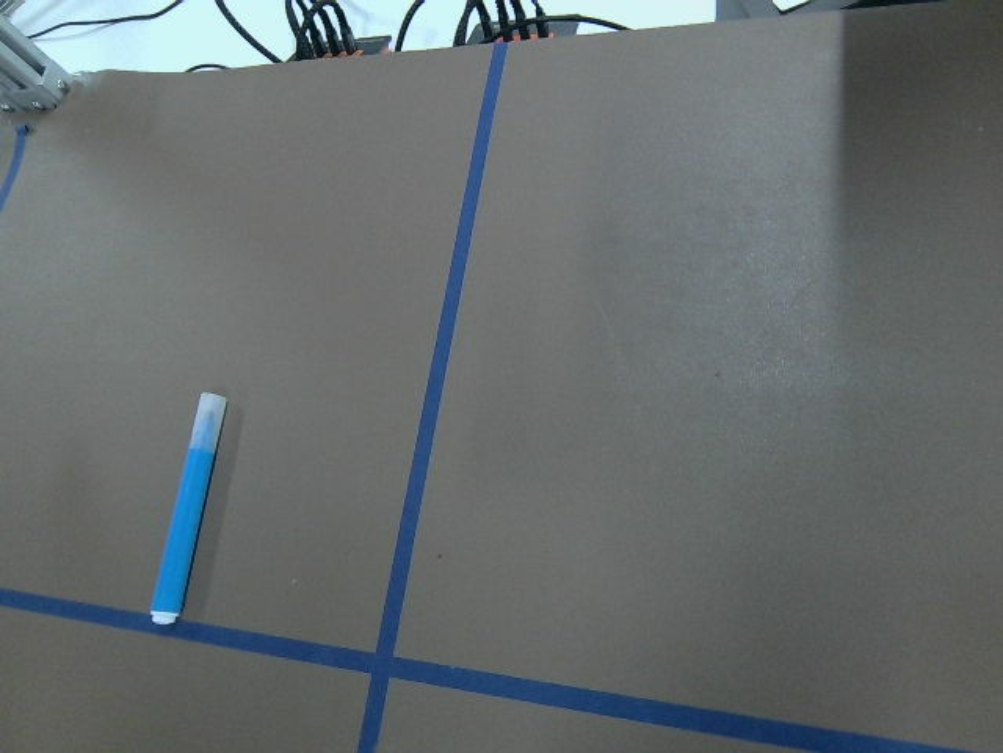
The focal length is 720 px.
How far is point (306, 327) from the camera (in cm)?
45.7
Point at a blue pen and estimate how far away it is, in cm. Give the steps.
Pixel: (179, 552)
Edges: (162, 623), (215, 395)
Size in the image = sqrt((215 - 162)^2 + (623 - 395)^2) = 234 px
True size ≈ 13.2 cm
Distance = focal length * true size / size in the image = 720 * 13.2 / 234 = 40.6 cm
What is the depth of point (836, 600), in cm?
32.8
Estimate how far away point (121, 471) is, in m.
0.455
